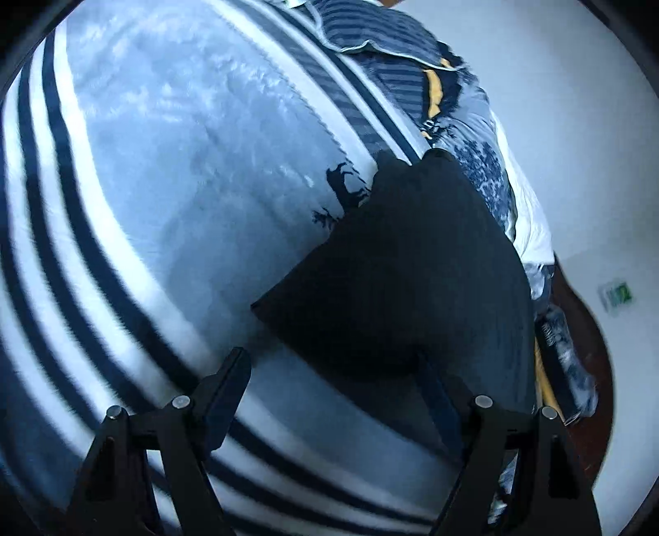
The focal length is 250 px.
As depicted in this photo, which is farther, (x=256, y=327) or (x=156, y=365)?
(x=256, y=327)

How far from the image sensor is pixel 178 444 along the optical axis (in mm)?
48

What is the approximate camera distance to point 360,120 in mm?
336

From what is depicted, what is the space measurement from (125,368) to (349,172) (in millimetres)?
256

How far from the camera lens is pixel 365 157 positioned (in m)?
0.295

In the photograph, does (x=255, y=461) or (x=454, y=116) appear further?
(x=454, y=116)

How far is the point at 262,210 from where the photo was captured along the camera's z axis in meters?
0.155

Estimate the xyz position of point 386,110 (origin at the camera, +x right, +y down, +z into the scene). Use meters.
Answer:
(0.134, -0.407, 0.483)

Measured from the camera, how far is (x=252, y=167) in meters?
0.157

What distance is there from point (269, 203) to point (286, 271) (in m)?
0.047

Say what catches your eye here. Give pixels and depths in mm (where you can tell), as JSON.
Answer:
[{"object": "pale blanket", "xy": [173, 173], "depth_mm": 115}, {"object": "patterned bedding", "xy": [490, 177], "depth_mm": 654}, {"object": "dark garment", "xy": [396, 268]}]

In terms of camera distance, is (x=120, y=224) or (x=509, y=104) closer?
(x=120, y=224)

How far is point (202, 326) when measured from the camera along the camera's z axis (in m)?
0.112

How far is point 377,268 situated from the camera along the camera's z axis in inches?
5.32

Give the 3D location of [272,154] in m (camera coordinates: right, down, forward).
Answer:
(-0.044, -0.099, 0.174)

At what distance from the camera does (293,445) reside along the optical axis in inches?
5.14

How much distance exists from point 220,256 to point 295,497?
157mm

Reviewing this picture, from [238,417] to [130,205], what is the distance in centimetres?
12.3
